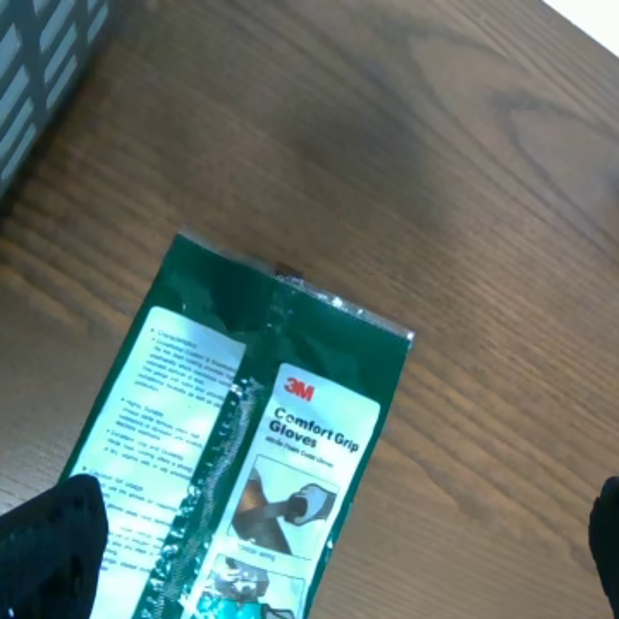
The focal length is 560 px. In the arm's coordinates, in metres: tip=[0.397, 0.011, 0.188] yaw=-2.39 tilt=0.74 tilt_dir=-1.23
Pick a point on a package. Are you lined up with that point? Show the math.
Package: at (231, 432)
Where the gripper would land, going straight down: (209, 455)
Offset right in the picture ~ 0.010 m
Offset up in the picture ~ 0.012 m
Picture right, in the arm's axes = (cos(yaw), sin(yaw)) = (cos(-2.39), sin(-2.39)) = (-0.731, -0.683)
Picture up, in the arm's axes = (-sin(yaw), cos(yaw)) = (0.683, -0.731)
Move = offset right * picture right + offset up * picture up = 0.010 * (-0.731, -0.683) + 0.012 * (0.683, -0.731) = (0.001, -0.016) m
Target = tip + move = (0.397, 0.011) + (0.001, -0.016) = (0.398, -0.005) m
Distance to move = sqrt(0.001**2 + (-0.016)**2) = 0.016 m
Lined up (within 0.02 m)? 0.016 < 0.02, so yes
